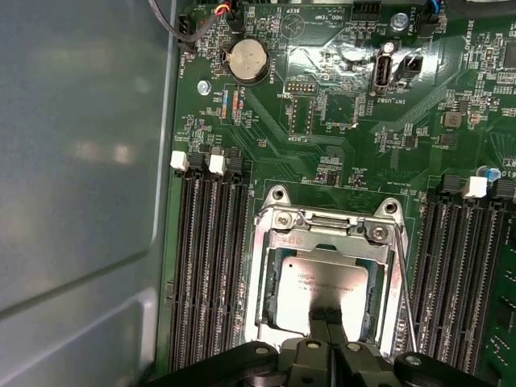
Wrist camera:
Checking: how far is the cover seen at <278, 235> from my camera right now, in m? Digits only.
0.163
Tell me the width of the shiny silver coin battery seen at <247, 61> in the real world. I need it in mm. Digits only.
21
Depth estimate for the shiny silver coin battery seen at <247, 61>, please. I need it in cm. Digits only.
15.9
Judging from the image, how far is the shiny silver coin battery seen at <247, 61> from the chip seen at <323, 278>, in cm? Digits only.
11.4
